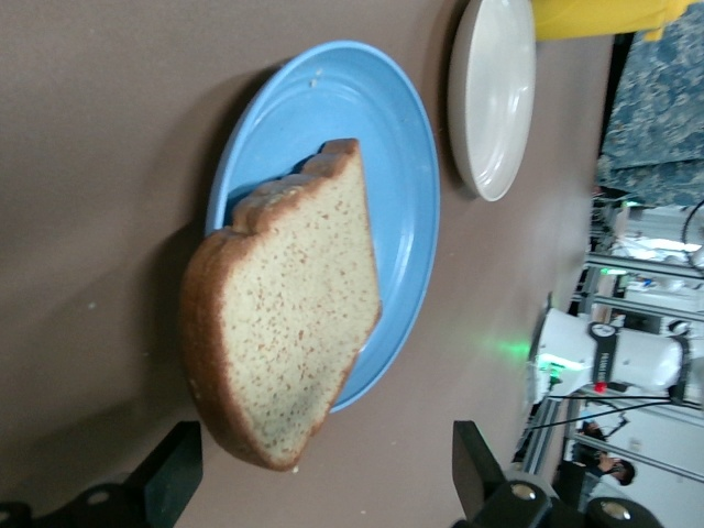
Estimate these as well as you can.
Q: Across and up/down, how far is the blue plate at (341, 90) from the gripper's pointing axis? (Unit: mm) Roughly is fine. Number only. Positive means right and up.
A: [2, 155]
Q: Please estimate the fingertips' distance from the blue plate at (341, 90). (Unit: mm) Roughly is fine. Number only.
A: 177
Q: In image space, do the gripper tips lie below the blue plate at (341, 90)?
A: yes
